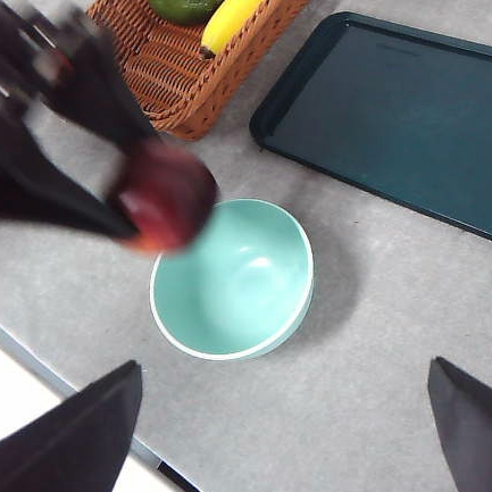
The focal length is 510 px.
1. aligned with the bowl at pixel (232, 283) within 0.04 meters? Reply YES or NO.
NO
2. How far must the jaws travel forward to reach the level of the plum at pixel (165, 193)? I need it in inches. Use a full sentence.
The along-axis distance from the fingertips to the plum at pixel (165, 193) works out to 4.9 inches.
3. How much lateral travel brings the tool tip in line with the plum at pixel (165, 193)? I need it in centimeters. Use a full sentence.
The sideways correction needed to align the end effector with the plum at pixel (165, 193) is 5.6 centimeters left.
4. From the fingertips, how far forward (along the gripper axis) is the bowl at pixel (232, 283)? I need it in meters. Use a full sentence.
Measured along the approach axis, the fingertips are short of the bowl at pixel (232, 283) by 0.256 meters.
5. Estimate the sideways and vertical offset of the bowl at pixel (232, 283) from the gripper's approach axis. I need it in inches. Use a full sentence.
The alignment correction needed for the bowl at pixel (232, 283) in the gripper's own frame is 1.6 inches left and 3.7 inches down.
